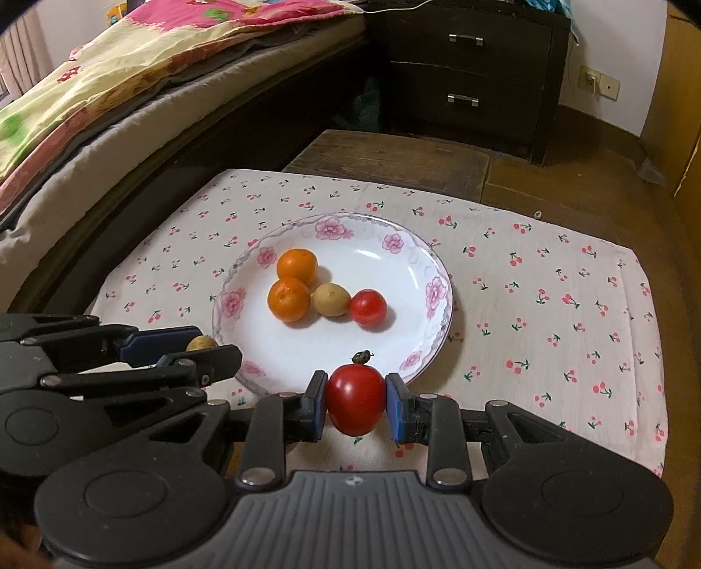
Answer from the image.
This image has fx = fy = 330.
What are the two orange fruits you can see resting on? A white floral plate
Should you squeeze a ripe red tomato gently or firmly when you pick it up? Gently
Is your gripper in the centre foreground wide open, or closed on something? Closed on a tomato
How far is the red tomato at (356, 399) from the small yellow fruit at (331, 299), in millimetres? 128 mm
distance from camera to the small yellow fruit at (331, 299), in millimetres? 248 mm
